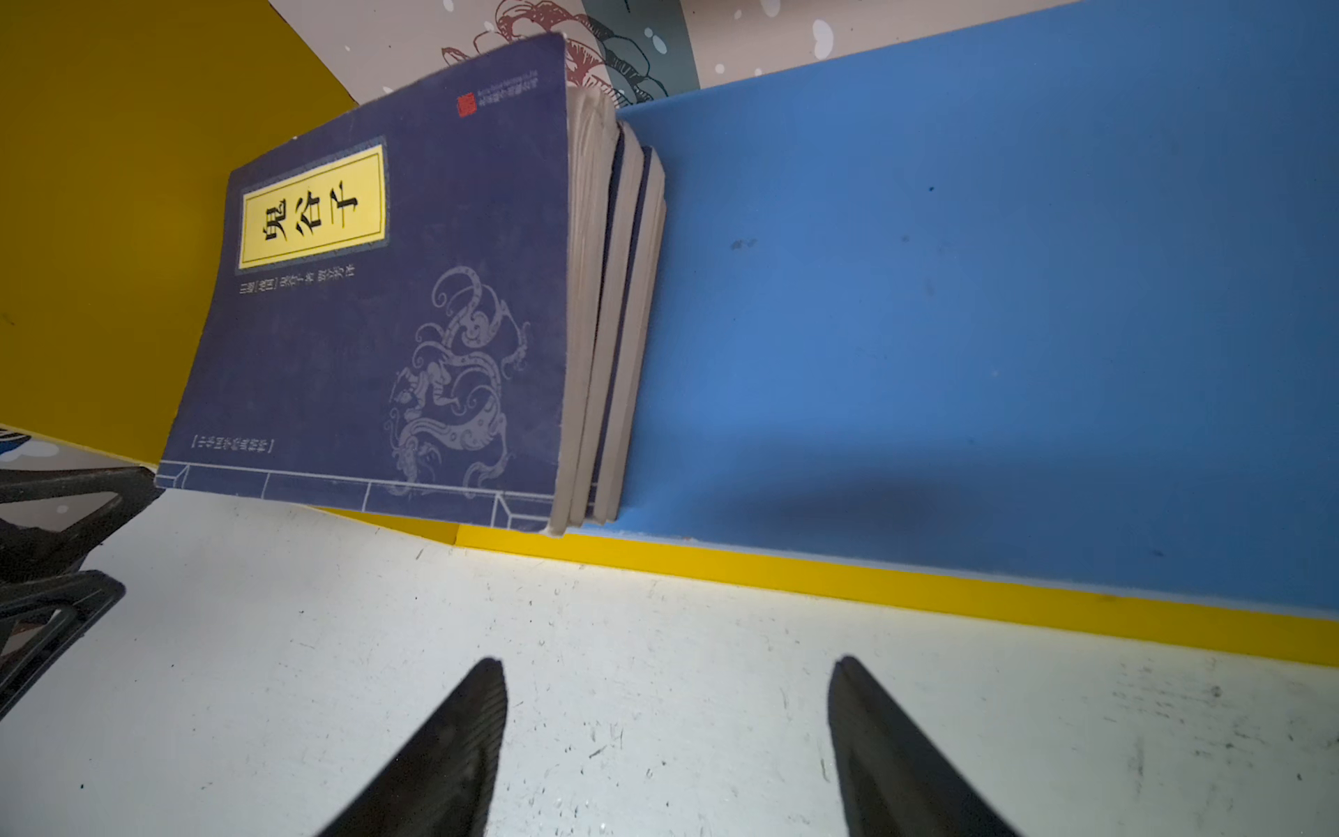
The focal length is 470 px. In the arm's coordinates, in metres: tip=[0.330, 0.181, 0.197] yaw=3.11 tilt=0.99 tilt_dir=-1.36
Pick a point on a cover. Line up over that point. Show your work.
Cover: at (374, 388)
Where the gripper would land: (780, 674)
Error right in the picture ≈ -0.100 m
Error up in the picture ≈ 0.080 m
Picture right, in the arm's axes = (cos(yaw), sin(yaw)) = (cos(3.11), sin(3.11)) = (-1.000, 0.032)
Picture up, in the arm's axes = (-sin(yaw), cos(yaw)) = (-0.032, -1.000)
Move = error right × picture right + error up × picture up = -0.100 × (-1.000, 0.032) + 0.080 × (-0.032, -1.000) = (0.097, -0.083) m
Goal = tip + move = (0.330, 0.181) + (0.097, -0.083) = (0.427, 0.098) m
Length of the move = √(0.097² + (-0.083)²) = 0.128 m
Already lined up (within 0.02 m)? 0.128 ≥ 0.02, so no
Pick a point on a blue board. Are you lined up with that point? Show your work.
Blue board: at (992, 344)
Where the gripper would land: (780, 674)
Error right in the picture ≈ 0.089 m
Error up in the picture ≈ 0.081 m
Picture right, in the arm's axes = (cos(yaw), sin(yaw)) = (cos(3.11), sin(3.11)) = (-1.000, 0.032)
Picture up, in the arm's axes = (-sin(yaw), cos(yaw)) = (-0.032, -1.000)
Move = error right × picture right + error up × picture up = 0.089 × (-1.000, 0.032) + 0.081 × (-0.032, -1.000) = (-0.092, -0.078) m
Goal = tip + move = (0.330, 0.181) + (-0.092, -0.078) = (0.238, 0.103) m
Length of the move = √((-0.092)² + (-0.078)²) = 0.121 m
Lined up (within 0.02 m)? 0.121 ≥ 0.02, so no
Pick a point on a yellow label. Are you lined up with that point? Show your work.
Yellow label: at (314, 213)
Where the gripper would land: (780, 674)
Error right in the picture ≈ -0.133 m
Error up in the picture ≈ 0.147 m
Picture right, in the arm's axes = (cos(yaw), sin(yaw)) = (cos(3.11), sin(3.11)) = (-1.000, 0.032)
Picture up, in the arm's axes = (-sin(yaw), cos(yaw)) = (-0.032, -1.000)
Move = error right × picture right + error up × picture up = -0.133 × (-1.000, 0.032) + 0.147 × (-0.032, -1.000) = (0.128, -0.151) m
Goal = tip + move = (0.330, 0.181) + (0.128, -0.151) = (0.458, 0.030) m
Length of the move = √(0.128² + (-0.151)²) = 0.198 m
Lined up (within 0.02 m)? 0.198 ≥ 0.02, so no
